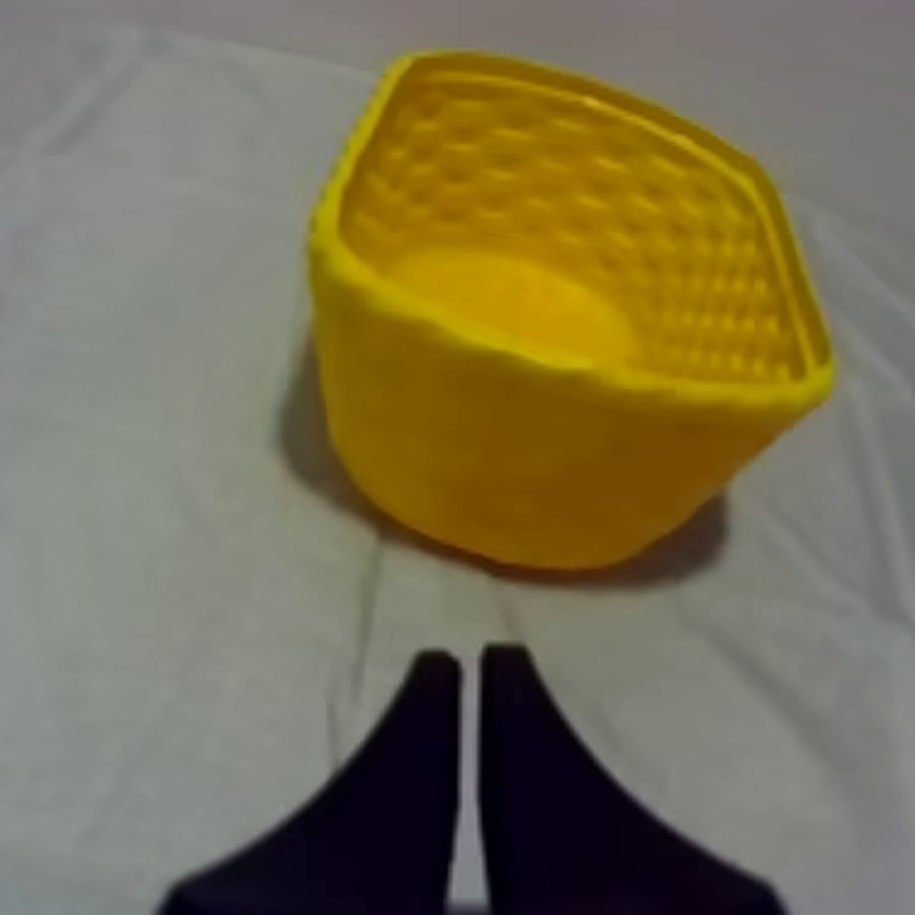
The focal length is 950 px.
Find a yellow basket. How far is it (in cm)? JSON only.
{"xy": [492, 466], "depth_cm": 29.8}
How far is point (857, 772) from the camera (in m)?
0.323
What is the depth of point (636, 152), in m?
0.433
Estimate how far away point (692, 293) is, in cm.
43.4
